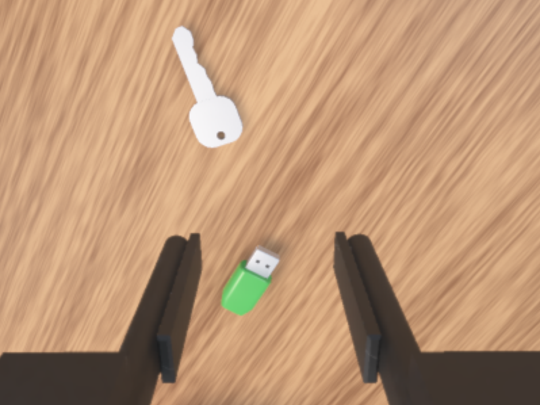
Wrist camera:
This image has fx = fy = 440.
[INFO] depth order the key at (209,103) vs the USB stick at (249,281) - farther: The USB stick
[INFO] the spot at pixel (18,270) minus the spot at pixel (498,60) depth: 5 centimetres
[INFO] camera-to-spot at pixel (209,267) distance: 22 centimetres
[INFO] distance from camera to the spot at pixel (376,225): 21 centimetres
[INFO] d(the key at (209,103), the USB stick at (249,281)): 9 centimetres
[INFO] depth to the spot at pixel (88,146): 20 centimetres
